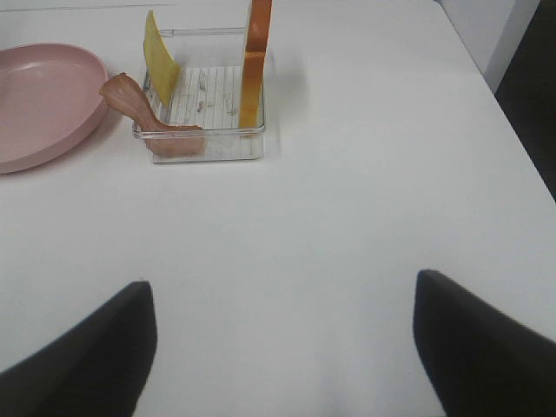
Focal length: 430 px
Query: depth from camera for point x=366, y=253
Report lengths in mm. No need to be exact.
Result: 392 millimetres
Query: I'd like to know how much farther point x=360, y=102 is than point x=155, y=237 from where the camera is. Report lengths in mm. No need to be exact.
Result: 120 millimetres
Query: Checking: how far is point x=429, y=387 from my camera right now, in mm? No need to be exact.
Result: 322 millimetres
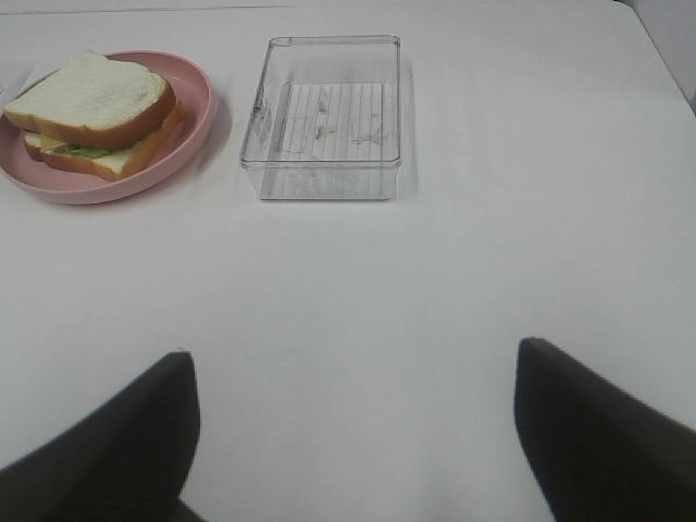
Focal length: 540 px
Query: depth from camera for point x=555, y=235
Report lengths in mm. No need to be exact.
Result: 433 millimetres
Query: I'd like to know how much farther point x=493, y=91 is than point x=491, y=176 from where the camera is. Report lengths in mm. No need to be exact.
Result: 75 millimetres
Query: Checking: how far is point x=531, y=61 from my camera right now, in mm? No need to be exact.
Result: 581 millimetres
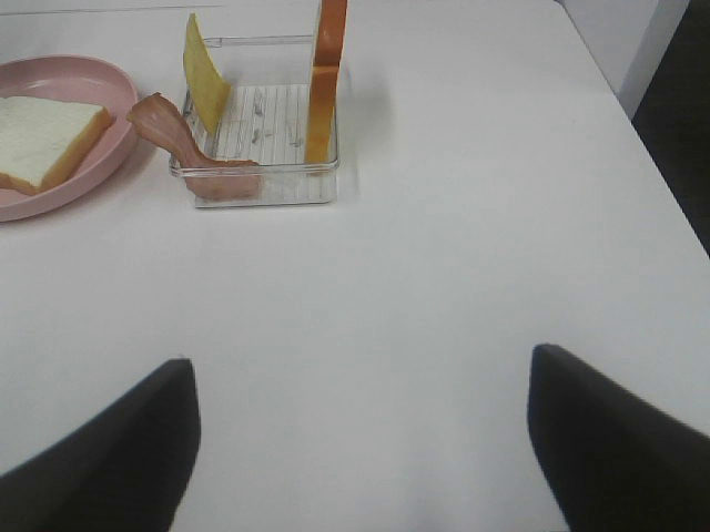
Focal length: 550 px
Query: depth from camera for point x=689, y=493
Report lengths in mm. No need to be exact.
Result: 68 millimetres
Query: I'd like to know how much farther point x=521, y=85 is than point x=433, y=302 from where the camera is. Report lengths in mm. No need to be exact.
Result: 162 millimetres
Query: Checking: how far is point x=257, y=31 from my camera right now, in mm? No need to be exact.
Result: 631 millimetres
